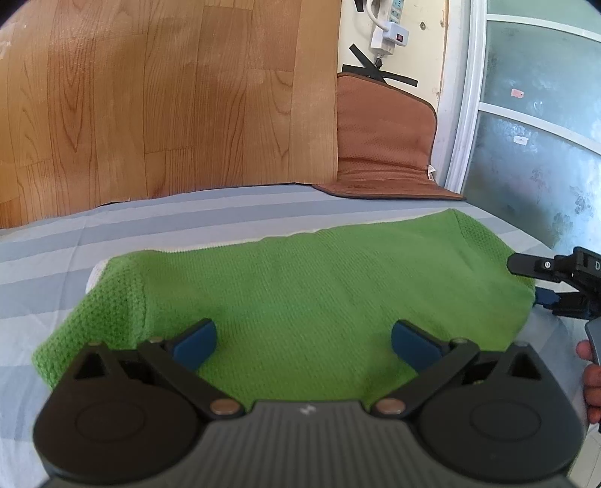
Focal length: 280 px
What's the camera's distance to the spot at pixel (487, 138)?
about 57.9 centimetres

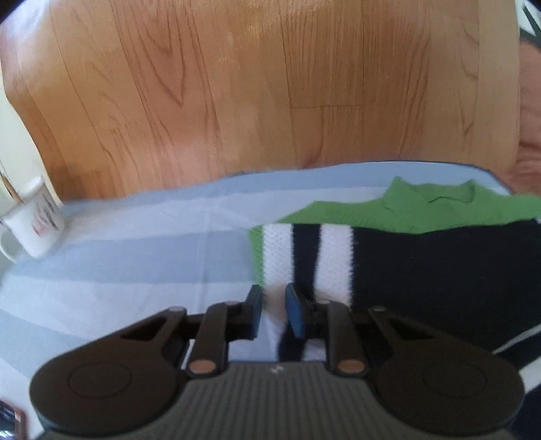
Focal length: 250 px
What's the camera's distance to the spot at pixel (183, 56)?
about 23.5 centimetres

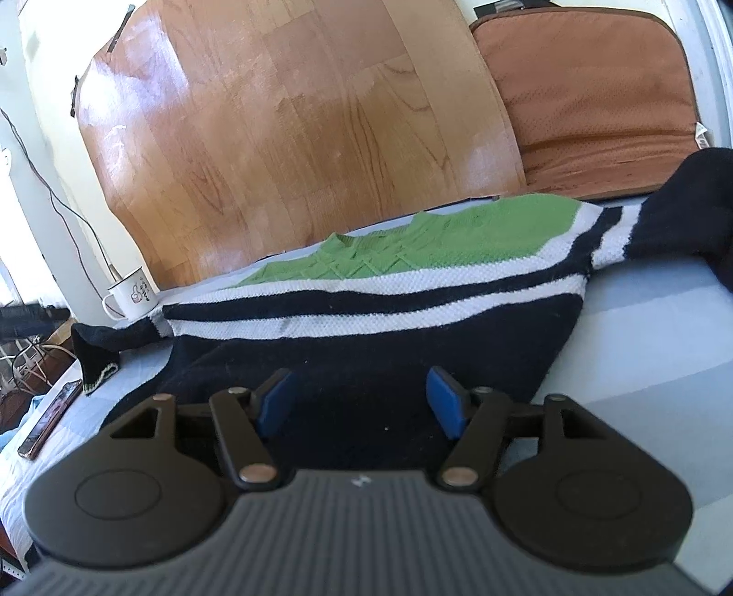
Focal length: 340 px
What's the camera's distance to the spot at pixel (563, 189)?
about 32.7 centimetres

